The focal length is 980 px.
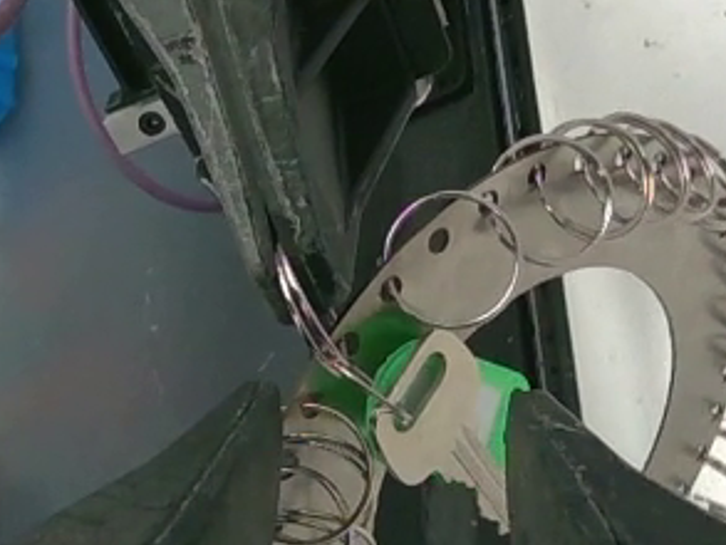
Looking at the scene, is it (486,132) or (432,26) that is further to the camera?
(486,132)

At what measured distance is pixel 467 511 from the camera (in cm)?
45.6

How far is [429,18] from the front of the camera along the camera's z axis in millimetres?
208

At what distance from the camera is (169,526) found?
3.55 inches

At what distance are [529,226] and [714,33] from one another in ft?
1.11

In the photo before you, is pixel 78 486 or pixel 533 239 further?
pixel 78 486

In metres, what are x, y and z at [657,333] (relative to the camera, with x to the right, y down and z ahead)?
(0.131, 0.027, 0.428)

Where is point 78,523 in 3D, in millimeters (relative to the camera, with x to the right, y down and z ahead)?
(-27, 24, 93)

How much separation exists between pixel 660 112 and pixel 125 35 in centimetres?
31.9

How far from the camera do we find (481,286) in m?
0.16

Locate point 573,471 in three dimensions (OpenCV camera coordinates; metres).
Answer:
(0.023, 0.022, 0.105)

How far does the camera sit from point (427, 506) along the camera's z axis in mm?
472

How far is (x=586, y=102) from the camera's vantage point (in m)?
0.50

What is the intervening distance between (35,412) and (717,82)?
1.682 feet

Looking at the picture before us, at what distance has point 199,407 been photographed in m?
0.60

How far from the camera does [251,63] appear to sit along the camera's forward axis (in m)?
0.15

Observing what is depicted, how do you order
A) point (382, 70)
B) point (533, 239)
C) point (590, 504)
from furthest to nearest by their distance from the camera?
point (382, 70) → point (533, 239) → point (590, 504)

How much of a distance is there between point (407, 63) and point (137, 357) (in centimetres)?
48.9

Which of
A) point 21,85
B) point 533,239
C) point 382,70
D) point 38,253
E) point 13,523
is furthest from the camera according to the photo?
point 21,85

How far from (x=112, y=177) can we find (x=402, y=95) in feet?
1.92

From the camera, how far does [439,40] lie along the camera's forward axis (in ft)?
0.69

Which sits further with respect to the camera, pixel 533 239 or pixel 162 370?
pixel 162 370

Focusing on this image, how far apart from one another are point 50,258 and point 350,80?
61.9 centimetres
